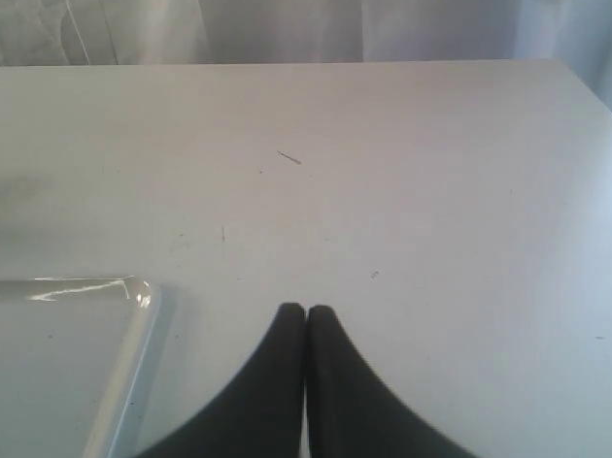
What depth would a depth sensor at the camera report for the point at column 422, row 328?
Roughly 12.4 inches from the viewpoint.
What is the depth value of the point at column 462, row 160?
17.9 inches from the camera.
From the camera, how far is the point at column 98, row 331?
Estimated at 13.1 inches.
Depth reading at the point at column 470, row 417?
It's 10.6 inches away.
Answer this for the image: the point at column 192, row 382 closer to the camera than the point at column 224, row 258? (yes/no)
Yes.
